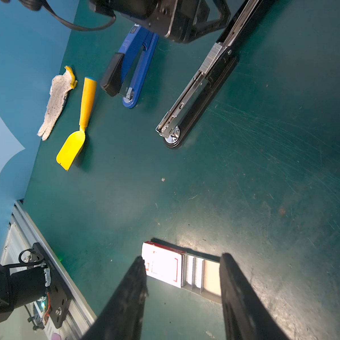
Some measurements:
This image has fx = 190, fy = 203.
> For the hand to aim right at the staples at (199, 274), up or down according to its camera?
down
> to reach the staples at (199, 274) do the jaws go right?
yes
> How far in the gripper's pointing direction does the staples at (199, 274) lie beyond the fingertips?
9.1 cm
